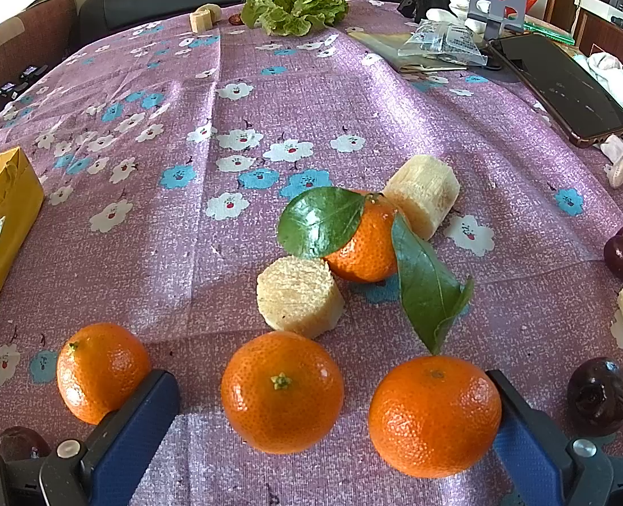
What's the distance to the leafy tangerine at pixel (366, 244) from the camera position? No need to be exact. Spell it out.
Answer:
one hundred fifteen millimetres
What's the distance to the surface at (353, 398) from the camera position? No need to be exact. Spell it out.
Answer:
one hundred seven millimetres
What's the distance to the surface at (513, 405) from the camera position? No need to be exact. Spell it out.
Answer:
seventy-eight millimetres
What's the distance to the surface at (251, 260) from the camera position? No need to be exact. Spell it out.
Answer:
one hundred forty-five millimetres
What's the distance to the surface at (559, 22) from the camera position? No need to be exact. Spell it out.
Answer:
nine hundred twenty-eight millimetres
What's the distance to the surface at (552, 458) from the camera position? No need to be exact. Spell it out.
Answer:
fifty-five millimetres
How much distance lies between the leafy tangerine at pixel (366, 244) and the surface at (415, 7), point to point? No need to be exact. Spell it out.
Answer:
four hundred fifty millimetres
